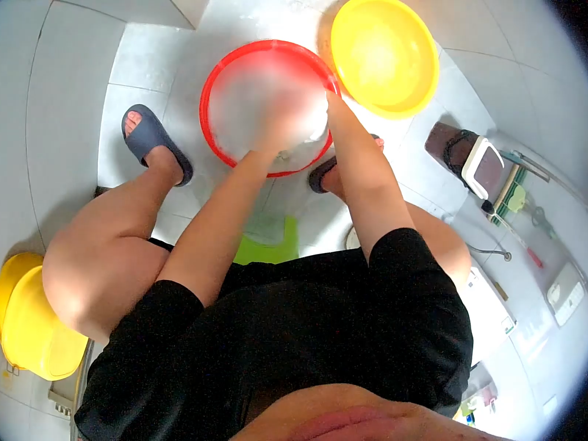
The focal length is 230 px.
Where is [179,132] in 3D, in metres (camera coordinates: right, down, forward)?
(-0.330, -0.260, 0.564)

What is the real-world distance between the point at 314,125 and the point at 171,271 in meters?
0.416

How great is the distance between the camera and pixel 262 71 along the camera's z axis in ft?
1.341

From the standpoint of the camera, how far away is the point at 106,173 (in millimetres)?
534

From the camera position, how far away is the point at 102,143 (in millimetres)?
486

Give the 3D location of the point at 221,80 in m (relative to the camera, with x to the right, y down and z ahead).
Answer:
(-0.155, -0.313, 0.416)

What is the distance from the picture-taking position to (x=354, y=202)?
386mm

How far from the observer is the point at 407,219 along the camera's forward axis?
0.334 metres

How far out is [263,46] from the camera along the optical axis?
39.8cm

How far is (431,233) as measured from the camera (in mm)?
393

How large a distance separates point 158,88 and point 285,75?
0.358 m

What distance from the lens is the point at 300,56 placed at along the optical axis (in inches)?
16.40

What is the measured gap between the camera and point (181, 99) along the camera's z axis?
0.514 m

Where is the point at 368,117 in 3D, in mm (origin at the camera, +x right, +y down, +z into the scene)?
(267, -351, 699)

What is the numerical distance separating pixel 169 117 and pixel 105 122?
0.219m

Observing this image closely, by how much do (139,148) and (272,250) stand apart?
515 millimetres
